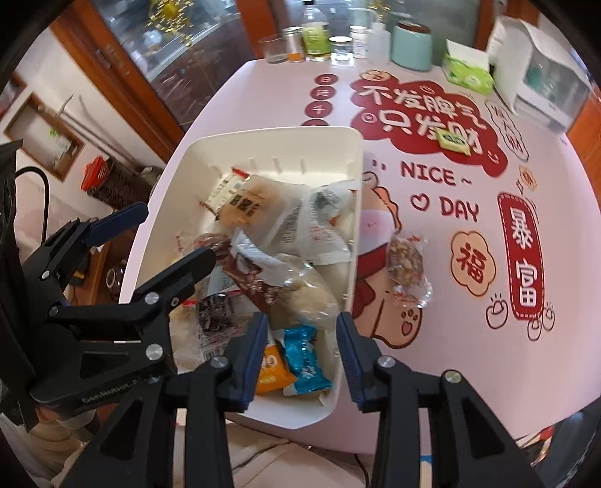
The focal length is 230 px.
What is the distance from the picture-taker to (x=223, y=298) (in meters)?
0.22

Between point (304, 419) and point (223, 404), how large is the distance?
0.453 ft

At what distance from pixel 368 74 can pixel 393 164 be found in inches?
11.90

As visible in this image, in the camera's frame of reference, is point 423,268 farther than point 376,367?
Yes

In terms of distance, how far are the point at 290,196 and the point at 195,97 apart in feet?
2.94

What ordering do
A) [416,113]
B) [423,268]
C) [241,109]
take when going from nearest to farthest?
[423,268]
[416,113]
[241,109]

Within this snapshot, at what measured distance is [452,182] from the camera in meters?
0.28

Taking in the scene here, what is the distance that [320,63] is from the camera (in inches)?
17.11

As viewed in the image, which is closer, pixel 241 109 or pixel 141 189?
pixel 241 109

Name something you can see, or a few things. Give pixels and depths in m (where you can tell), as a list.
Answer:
- pink table (431, 330): 0.226 m
- green tissue box (469, 73)
- nut packet (407, 263): 0.229 m
- blue packet (305, 355): 0.209 m

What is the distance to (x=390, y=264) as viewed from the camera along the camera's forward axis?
9.35 inches

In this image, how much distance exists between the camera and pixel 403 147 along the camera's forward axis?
1.012 ft

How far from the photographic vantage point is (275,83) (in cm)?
42.7

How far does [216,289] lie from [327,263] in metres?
0.13

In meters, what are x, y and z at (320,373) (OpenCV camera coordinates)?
(0.019, 0.114, 0.207)

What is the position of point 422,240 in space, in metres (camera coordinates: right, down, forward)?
(0.152, -0.022, 0.260)

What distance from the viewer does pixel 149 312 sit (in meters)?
0.08

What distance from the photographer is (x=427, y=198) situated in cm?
27.6
